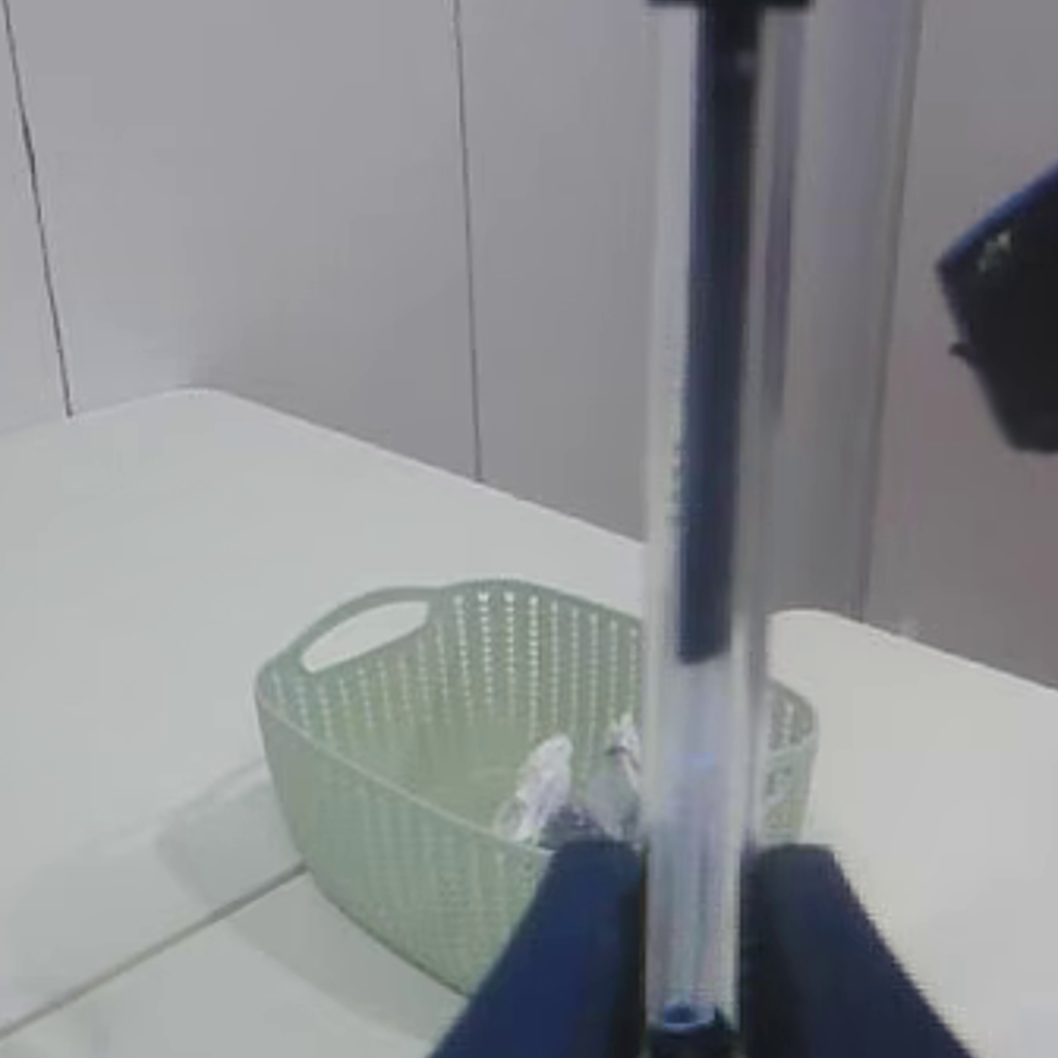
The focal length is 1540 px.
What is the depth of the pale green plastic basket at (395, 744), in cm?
69.0
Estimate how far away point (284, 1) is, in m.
1.245
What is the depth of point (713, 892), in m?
0.106
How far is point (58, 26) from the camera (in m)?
1.114
